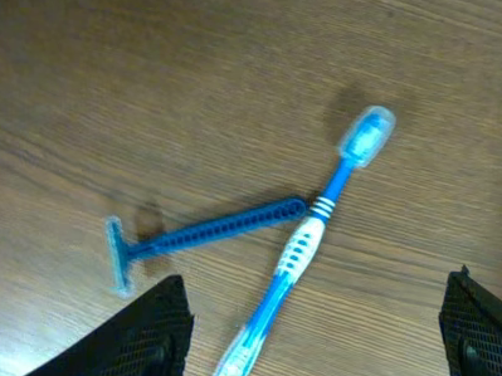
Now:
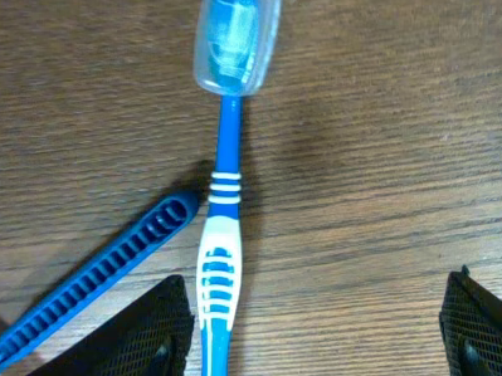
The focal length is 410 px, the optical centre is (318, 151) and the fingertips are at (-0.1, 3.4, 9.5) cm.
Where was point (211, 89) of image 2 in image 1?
[345, 158]
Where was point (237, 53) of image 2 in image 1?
[365, 147]
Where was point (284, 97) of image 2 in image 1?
[371, 177]
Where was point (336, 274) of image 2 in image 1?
[357, 280]
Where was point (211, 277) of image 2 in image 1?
[295, 247]
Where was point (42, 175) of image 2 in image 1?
[229, 162]
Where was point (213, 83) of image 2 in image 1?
[345, 154]
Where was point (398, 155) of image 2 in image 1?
[414, 229]
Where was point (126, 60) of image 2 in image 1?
[302, 127]
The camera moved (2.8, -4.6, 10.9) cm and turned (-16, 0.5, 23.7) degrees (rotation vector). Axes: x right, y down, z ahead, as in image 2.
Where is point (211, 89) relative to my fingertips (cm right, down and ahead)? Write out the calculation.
Match in image 1: (345, 158)
Lens distortion: small
With the camera's turn undone = (345, 158) rotated by (16, -0.5, -23.7) degrees = (319, 33)
Parallax in x = 319 − 211 = 108 px
Pixels from centre = 319 − 318 = 1 px
Depth = (focal length × move right − pixels from centre × move ahead) ÷ parallax = (410 × 2.8 − 1 × 10.9) ÷ 108 = (1148 − 10.9) ÷ 108 = 1137.1 ÷ 108 = 10.5 cm
Right of the camera = (x − centre x) × depth ÷ focal length = (211 − 318) × 10.5 ÷ 410 = -2.7 cm
Down from the camera = (y − centre y) × depth ÷ focal length = (89 − 151) × 10.5 ÷ 410 = -1.6 cm
From the fingertips = (right, down, depth) − fingertips = (-2.7, -1.6, 10.5) − (-0.1, 3.4, 9.5) = (-2.6, -5.0, 1.0) cm
Between the fingers? no
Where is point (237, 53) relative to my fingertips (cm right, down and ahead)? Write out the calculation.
Match in image 1: (365, 147)
Lens distortion: small
With the camera's turn undone = (365, 147) rotated by (16, -0.5, -23.7) degrees = (334, 13)
Parallax in x = 334 − 237 = 97 px
Pixels from centre = 334 − 318 = 16 px
Depth = (focal length × move right − pixels from centre × move ahead) ÷ parallax = (410 × 2.8 − 16 × 10.9) ÷ 97 = (1148 − 174.4) ÷ 97 = 973.6 ÷ 97 = 10.0 cm
Right of the camera = (x − centre x) × depth ÷ focal length = (237 − 318) × 10.0 ÷ 410 = -2.0 cm
Down from the camera = (y − centre y) × depth ÷ focal length = (53 − 151) × 10.0 ÷ 410 = -2.4 cm
From the fingertips = (right, down, depth) − fingertips = (-2.0, -2.4, 10.0) − (-0.1, 3.4, 9.5) = (-1.9, -5.8, 0.5) cm
Between the fingers? no
